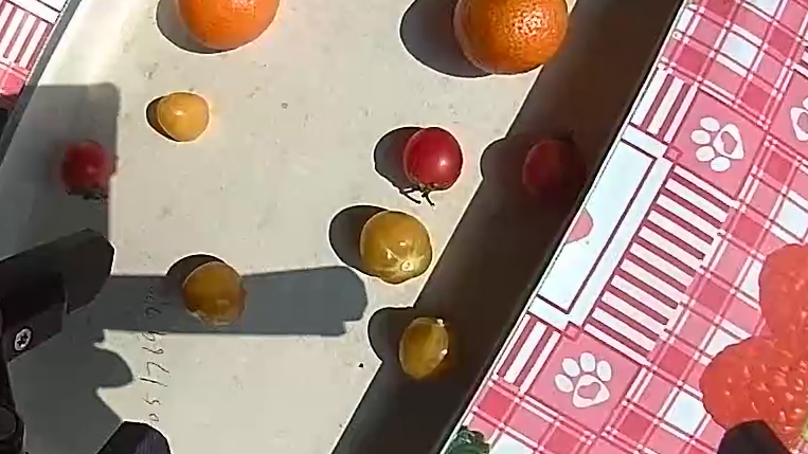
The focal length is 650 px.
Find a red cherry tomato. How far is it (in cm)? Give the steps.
Pixel: (431, 153)
Edges: (416, 131), (447, 188)
Apparent span = √((447 - 416)² + (188 - 131)²) = 65 px
Physical span ≈ 2.2 cm
Distance from the camera = focal length · physical span / apparent span = 650 · 2.2 / 65 = 22.0 cm
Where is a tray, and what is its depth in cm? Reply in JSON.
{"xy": [301, 439], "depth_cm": 23.2}
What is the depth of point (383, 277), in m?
0.214
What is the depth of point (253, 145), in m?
0.239
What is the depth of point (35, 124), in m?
0.237
